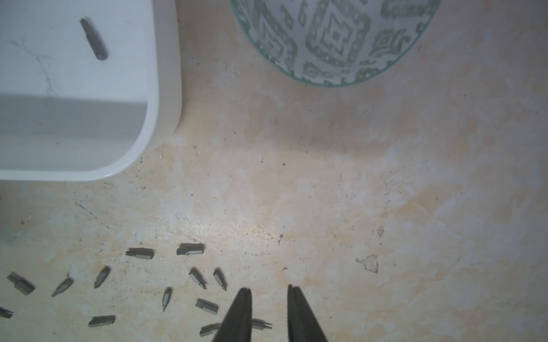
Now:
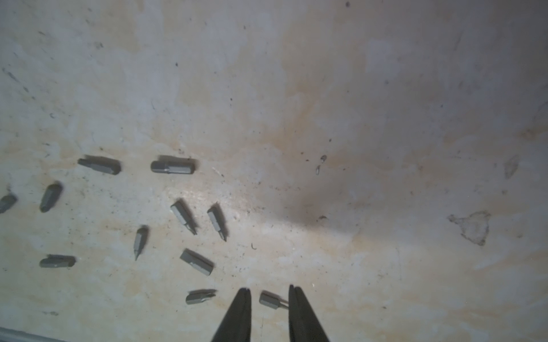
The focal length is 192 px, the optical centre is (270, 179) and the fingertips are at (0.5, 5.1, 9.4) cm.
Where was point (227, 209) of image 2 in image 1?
[226, 270]
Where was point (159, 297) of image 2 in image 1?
[179, 334]
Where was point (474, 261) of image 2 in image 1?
[375, 282]
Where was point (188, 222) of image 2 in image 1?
[200, 281]
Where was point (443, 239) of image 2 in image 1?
[355, 272]
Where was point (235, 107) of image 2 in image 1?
[228, 214]
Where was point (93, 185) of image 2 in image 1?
[133, 265]
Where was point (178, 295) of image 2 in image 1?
[193, 331]
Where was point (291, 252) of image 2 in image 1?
[268, 291]
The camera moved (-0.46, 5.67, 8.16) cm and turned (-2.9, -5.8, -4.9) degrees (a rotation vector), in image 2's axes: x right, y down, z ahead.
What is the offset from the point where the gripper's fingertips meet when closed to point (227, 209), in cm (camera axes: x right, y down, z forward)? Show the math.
In image 1: (226, 270)
Lens distortion: small, but non-square pixels can throw off triangulation
Estimated depth ≈ 12.7 cm
Right of the camera = (x - centre x) * depth / focal length = (227 - 270) * 12.7 / 192 = -2.8 cm
Down from the camera = (y - centre y) * depth / focal length = (209 - 179) * 12.7 / 192 = 2.0 cm
Offset = (right, down, depth) - fingertips = (-2.8, 2.0, 12.7) - (0.5, 5.1, 9.4) = (-3.3, -3.1, 3.3) cm
If I closed now, would that point be between the fingertips? no
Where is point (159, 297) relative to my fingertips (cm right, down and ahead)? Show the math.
In image 1: (179, 334)
Lens distortion: small
Without the rotation = (179, 334) rotated by (2.9, 5.8, 4.9) degrees = (193, 306)
Disparity in x = 193 - 159 = 34 px
Pixels from centre = 193 - 270 = -77 px
Depth = (focal length * move right - pixels from centre * move ahead) / disparity = (192 * (-0.46) - (-77) * 8.16) / 34 = (-88.32 - (-628.32)) / 34 = 540 / 34 = 15.9 cm
Right of the camera ≈ -9.2 cm
Down from the camera ≈ 9.1 cm
Offset = (right, down, depth) - fingertips = (-9.2, 9.1, 15.9) - (0.5, 5.1, 9.4) = (-9.7, 4.0, 6.5) cm
If I closed now, would that point be between the fingertips? no
